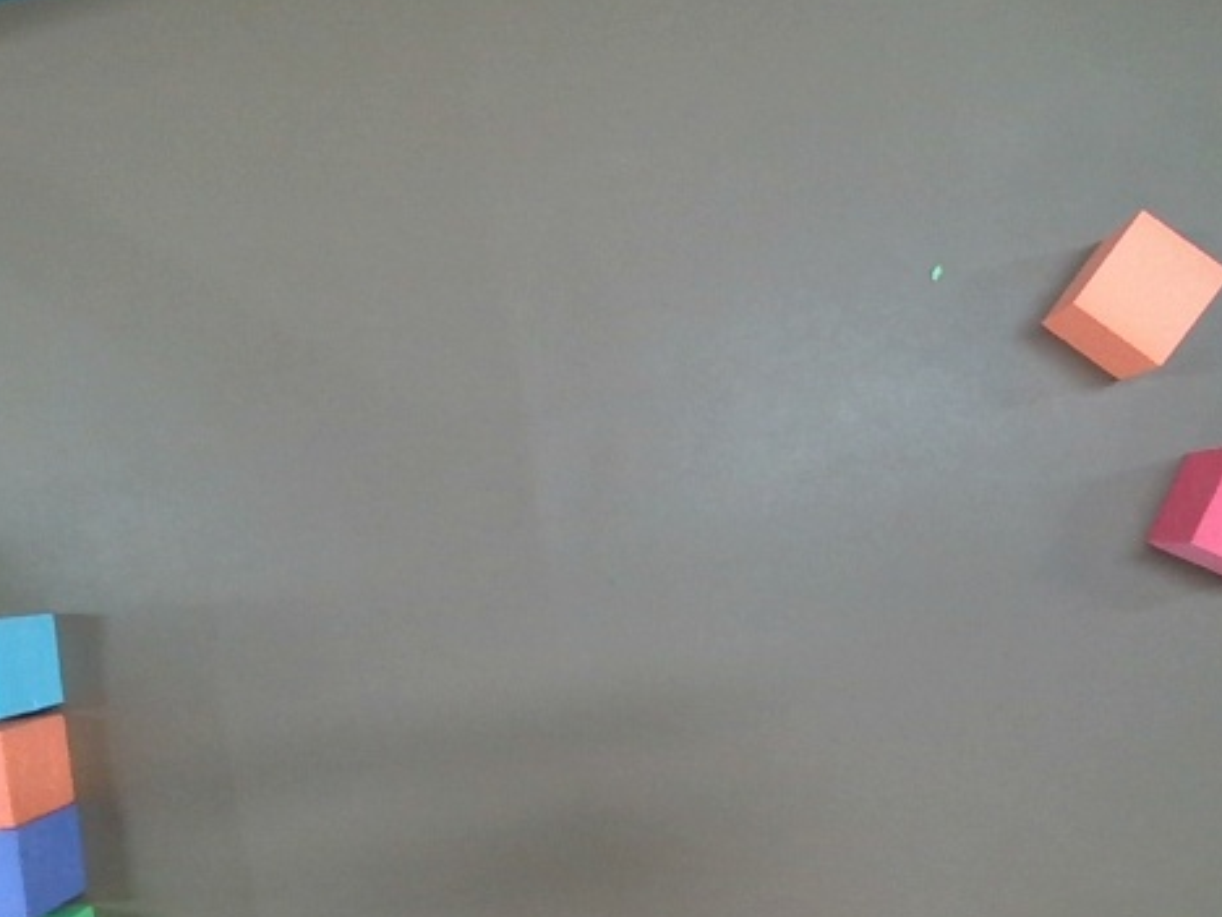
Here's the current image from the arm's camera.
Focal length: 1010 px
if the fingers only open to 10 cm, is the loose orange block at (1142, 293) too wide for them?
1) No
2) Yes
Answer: 1
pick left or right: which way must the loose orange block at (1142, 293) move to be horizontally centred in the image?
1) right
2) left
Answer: 2
